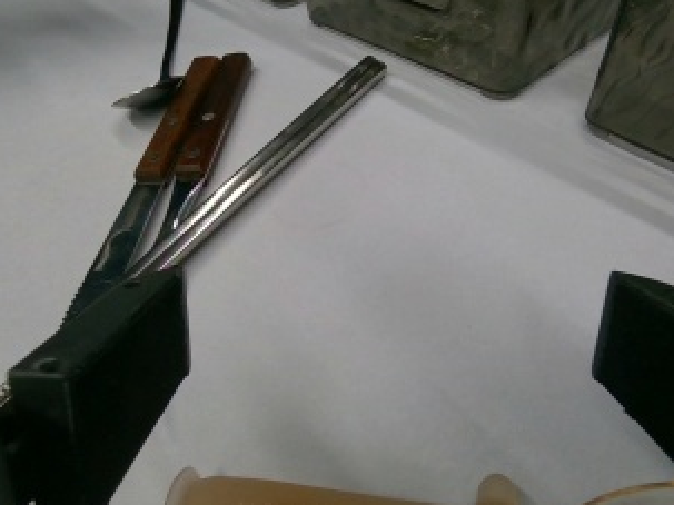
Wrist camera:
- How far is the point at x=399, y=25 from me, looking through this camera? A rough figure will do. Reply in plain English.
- Depth: 243 millimeters.
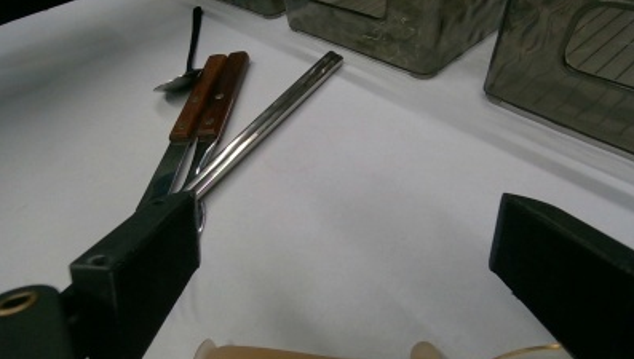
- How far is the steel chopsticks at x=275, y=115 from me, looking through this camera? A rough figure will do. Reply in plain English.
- Depth: 218 millimeters.
